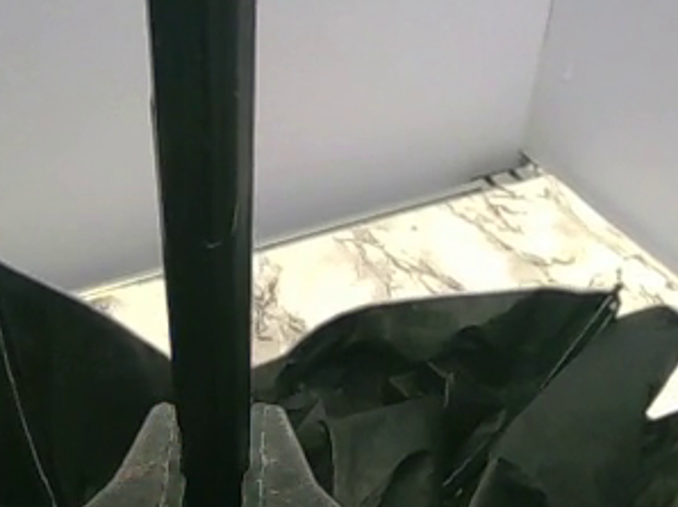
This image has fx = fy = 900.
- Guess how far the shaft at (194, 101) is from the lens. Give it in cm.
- About 7.4 cm from the camera.
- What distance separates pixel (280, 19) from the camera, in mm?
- It's roughly 759 mm from the lens.
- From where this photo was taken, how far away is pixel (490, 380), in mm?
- I'd say 461 mm.
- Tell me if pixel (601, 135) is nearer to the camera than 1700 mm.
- Yes
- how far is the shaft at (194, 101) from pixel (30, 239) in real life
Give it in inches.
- About 29.1 in.
